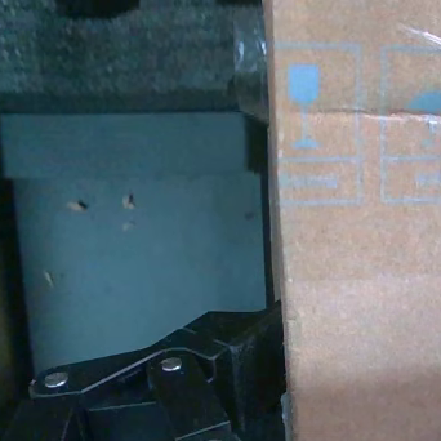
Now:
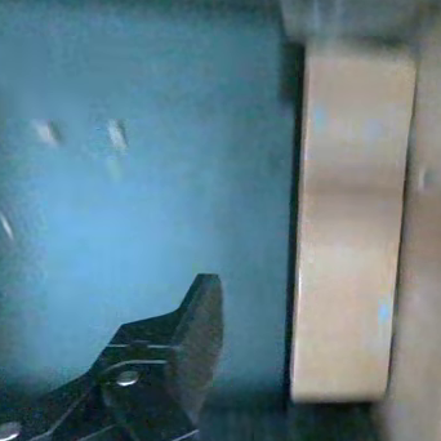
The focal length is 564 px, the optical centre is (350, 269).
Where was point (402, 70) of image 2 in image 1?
[320, 119]
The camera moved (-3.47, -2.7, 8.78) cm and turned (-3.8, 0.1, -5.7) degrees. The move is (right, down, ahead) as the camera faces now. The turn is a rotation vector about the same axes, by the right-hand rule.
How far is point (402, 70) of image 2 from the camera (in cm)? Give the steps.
Same point in image 1: (320, 119)
Lens distortion: small
With the camera's turn undone = (320, 119) rotated by (3.8, -0.1, 5.7) degrees = (336, 76)
Shift in x = 336 − 402 = -66 px
Pixels from centre = 336 − 350 = -14 px
Depth = (focal length × move right − pixels from centre × move ahead) / shift = (564 × (-3.47) − (-14) × 8.78) / (-66) = (-1957.08 − (-122.92)) / (-66) = -1834.16 / (-66) = 27.8 cm
